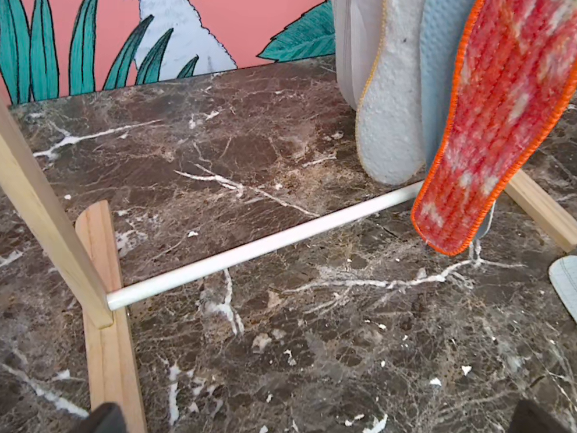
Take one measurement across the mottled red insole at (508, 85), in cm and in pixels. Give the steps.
Physical size ≈ 7.2 cm
Endpoints: (456, 64), (564, 109)
Apparent size = √((564 - 456)² + (109 - 64)²) = 117 px
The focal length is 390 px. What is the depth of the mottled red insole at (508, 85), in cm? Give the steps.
Distance = focal length × physical size / apparent size = 390 × 7.2 / 117 = 24.0 cm
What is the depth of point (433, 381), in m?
0.301
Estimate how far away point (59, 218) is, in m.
0.230
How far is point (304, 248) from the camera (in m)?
0.374
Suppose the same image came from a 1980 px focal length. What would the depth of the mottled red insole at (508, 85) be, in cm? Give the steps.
Distance = focal length × physical size / apparent size = 1980 × 7.2 / 117 = 121.8 cm
